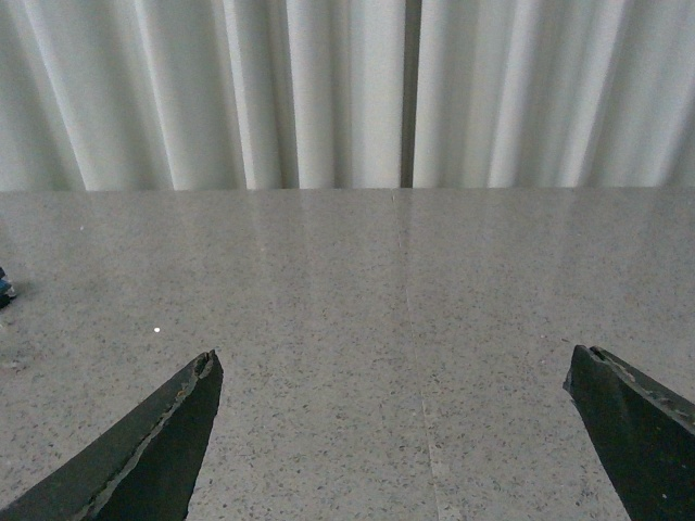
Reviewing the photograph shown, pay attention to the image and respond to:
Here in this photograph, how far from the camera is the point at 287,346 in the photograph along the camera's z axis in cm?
35.7

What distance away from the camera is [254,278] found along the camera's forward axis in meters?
0.451

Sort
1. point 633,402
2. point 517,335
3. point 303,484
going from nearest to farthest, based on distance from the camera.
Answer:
point 633,402 → point 303,484 → point 517,335

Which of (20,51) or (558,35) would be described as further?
(20,51)

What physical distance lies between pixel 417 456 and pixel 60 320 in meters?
0.337

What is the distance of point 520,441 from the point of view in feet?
0.899

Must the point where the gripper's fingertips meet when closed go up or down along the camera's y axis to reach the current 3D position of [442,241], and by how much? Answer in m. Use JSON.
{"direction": "up", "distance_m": 0.052}

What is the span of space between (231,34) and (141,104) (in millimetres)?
198

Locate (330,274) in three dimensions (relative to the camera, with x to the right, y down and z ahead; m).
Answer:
(-0.018, 0.009, 0.458)

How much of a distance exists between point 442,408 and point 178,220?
0.437 meters

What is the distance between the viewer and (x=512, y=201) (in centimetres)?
63.0

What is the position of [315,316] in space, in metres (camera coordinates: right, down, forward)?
(-0.029, 0.046, 0.393)

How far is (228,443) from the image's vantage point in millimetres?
276

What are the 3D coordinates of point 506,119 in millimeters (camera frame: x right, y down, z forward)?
(234, -215, 635)

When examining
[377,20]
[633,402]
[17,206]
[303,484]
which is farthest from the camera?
[17,206]

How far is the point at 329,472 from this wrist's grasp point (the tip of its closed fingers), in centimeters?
18.8

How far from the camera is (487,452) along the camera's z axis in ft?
0.880

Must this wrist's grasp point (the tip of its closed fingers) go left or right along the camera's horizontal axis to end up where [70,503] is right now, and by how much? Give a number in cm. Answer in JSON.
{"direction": "left", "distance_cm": 4.6}

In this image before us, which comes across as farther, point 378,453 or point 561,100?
point 561,100

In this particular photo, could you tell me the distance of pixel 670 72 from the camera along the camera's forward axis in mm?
603

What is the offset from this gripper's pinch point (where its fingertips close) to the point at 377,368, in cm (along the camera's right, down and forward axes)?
(1.5, 5.7, 23.3)

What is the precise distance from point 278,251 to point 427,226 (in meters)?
0.194

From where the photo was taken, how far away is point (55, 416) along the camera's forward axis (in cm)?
29.6

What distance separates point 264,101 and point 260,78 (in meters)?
0.033

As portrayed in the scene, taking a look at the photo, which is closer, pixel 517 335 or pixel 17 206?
pixel 517 335

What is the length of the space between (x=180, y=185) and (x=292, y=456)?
0.549 meters

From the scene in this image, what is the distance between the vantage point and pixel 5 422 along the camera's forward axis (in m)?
0.292
